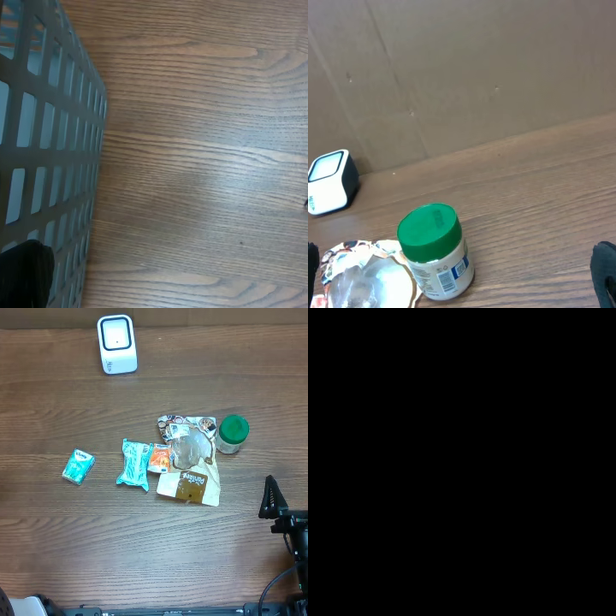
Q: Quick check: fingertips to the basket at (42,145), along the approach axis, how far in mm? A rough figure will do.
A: 67 mm.
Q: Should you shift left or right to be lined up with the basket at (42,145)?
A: Left.
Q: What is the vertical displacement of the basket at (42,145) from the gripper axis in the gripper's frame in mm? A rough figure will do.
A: Up: 10 mm.
